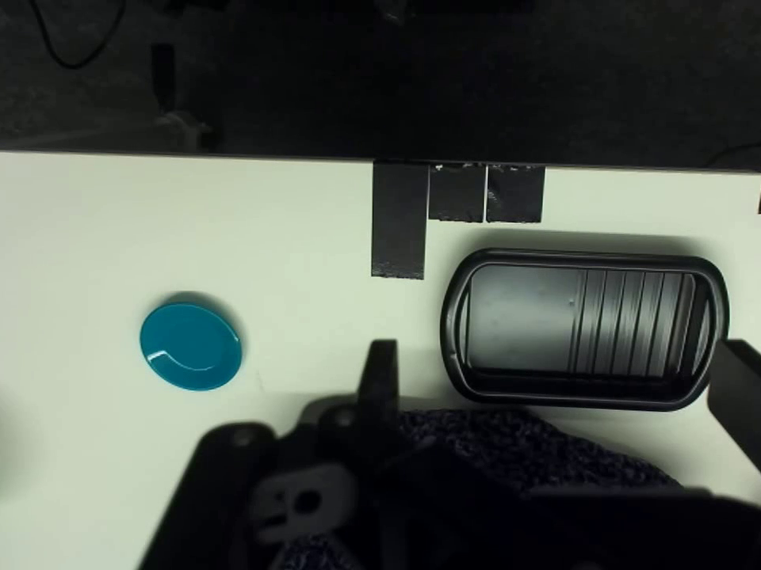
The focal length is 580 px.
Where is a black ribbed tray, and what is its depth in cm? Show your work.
Location: (579, 329)
Edge pixels: (441, 324), (725, 335)
Apparent size = √((725 - 441)² + (335 - 324)²) = 284 px
True size ≈ 25.9 cm
Distance = focal length · true size / apparent size = 580 · 25.9 / 284 = 52.9 cm
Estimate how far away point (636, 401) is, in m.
0.552
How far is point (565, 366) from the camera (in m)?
0.568
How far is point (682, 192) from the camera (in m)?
0.514
